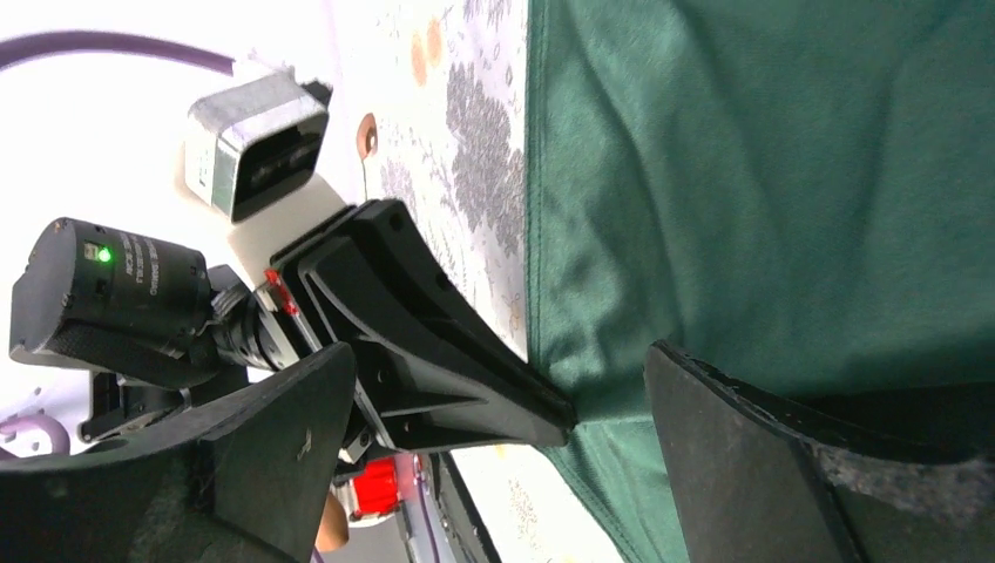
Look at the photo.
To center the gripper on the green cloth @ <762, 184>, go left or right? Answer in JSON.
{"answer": "right"}

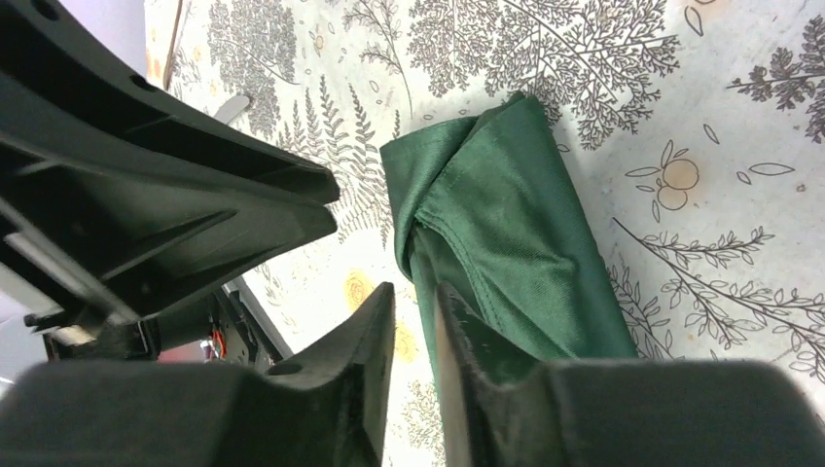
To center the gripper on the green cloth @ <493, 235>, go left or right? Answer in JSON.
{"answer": "right"}

